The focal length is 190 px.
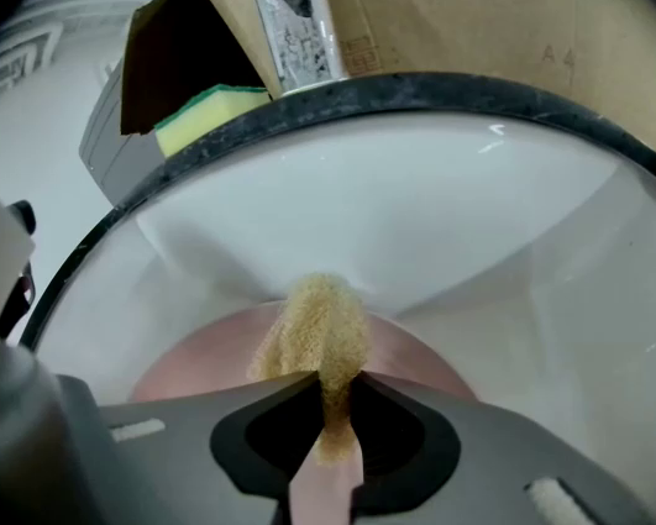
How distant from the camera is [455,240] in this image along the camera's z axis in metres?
0.089

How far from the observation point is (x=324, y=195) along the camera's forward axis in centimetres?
9.6

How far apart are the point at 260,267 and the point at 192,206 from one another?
2.79 inches

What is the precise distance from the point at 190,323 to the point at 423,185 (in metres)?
0.225

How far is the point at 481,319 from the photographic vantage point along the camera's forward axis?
0.331ft

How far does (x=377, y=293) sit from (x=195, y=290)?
7.28 inches

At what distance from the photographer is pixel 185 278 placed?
0.579 ft

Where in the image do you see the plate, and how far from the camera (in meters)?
(189, 365), 0.125 meters

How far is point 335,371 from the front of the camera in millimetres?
91

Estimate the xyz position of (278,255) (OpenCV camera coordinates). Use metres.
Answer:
(-0.035, -0.006, 0.132)

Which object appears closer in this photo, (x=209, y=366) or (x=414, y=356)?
(x=414, y=356)

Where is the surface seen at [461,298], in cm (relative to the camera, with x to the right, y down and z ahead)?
(9.1, 2.3, 10.7)

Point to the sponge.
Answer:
(318, 326)

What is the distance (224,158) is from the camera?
95 millimetres

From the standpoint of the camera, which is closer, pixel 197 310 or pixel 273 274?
pixel 273 274

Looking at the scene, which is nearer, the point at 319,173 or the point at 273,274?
the point at 319,173

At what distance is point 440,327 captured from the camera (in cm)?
11.6

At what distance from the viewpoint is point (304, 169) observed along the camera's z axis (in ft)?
0.293

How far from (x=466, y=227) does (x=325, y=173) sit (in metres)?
0.078
